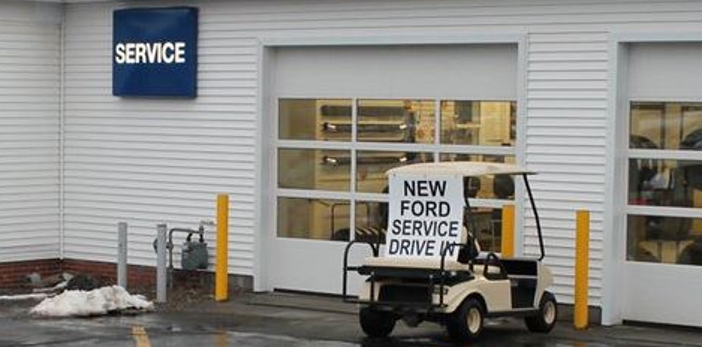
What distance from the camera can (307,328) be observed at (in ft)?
60.1

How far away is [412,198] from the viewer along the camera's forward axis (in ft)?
55.8

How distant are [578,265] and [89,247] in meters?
7.67

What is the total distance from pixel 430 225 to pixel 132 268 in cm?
669

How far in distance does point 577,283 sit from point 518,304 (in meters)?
1.16

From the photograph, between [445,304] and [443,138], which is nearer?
[445,304]

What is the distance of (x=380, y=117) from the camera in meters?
20.6

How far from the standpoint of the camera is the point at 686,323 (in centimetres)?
1839

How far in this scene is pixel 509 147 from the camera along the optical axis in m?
19.4

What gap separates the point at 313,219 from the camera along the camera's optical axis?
69.8 ft

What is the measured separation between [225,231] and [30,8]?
4.44m

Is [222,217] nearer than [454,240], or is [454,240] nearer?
[454,240]

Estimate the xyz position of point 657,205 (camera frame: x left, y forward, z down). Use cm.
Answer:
(-341, 1853, 35)

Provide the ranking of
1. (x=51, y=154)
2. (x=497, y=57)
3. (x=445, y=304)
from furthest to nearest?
(x=51, y=154) > (x=497, y=57) > (x=445, y=304)

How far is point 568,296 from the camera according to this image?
61.9 feet

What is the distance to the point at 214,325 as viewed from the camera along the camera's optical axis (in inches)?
734

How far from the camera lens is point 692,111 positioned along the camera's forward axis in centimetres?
1827

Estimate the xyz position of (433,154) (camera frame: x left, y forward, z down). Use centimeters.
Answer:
(-100, 2012, -23)

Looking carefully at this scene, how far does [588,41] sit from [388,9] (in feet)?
8.95

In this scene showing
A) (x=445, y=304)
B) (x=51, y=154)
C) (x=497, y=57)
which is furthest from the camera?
(x=51, y=154)

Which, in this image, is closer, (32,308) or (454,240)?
(454,240)

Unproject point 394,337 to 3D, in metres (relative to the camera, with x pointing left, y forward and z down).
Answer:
(-0.45, 17.48, 1.72)

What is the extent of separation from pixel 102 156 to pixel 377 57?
453 cm
